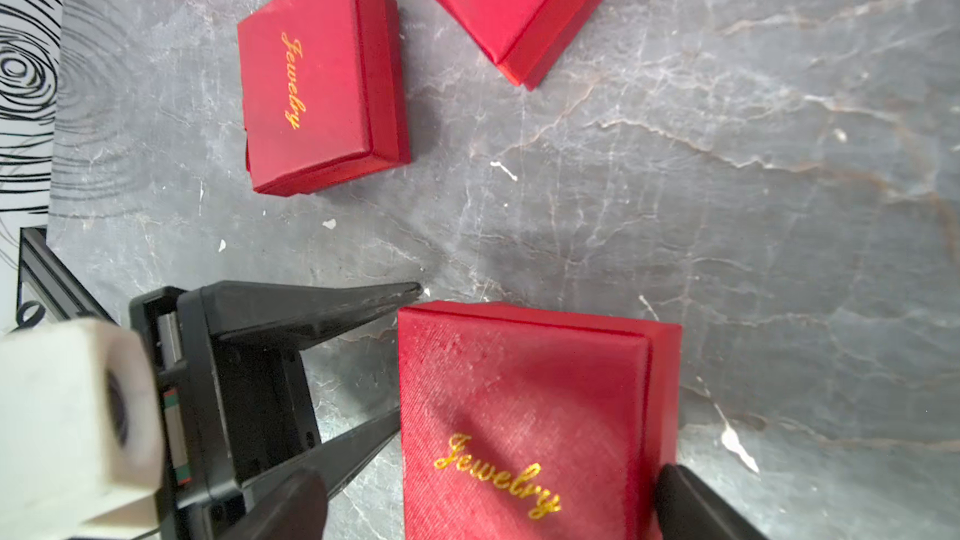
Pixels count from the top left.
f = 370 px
Query: tcp to the closed jewelry box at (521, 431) along the approach axis, how far
No need to be exact. Answer in a sentence.
Result: That'd be 0.01 m.
